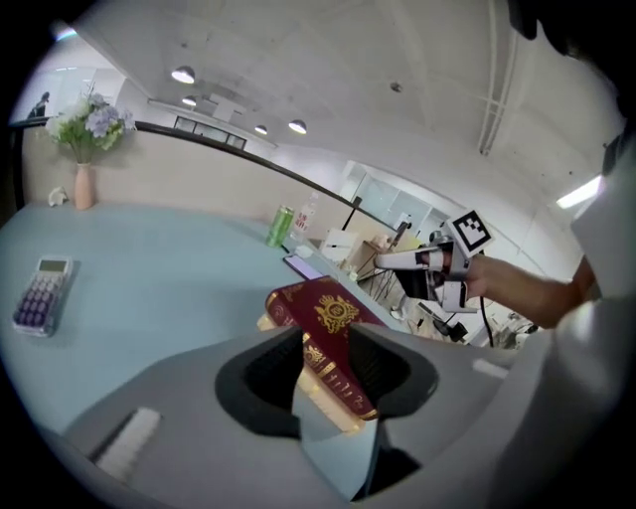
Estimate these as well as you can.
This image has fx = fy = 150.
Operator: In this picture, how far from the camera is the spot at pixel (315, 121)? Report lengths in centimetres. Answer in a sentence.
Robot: From the lens, the spot at pixel (315, 121) is about 382 centimetres away.
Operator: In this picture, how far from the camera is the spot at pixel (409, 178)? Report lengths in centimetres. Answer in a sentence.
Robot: From the lens, the spot at pixel (409, 178) is about 274 centimetres away.
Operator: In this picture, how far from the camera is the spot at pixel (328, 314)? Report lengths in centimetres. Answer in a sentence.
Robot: From the lens, the spot at pixel (328, 314) is about 21 centimetres away.
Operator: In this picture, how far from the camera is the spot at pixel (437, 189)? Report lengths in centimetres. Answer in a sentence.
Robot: From the lens, the spot at pixel (437, 189) is about 244 centimetres away.
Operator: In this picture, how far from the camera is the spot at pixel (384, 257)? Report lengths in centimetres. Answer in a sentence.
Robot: From the lens, the spot at pixel (384, 257) is about 24 centimetres away.
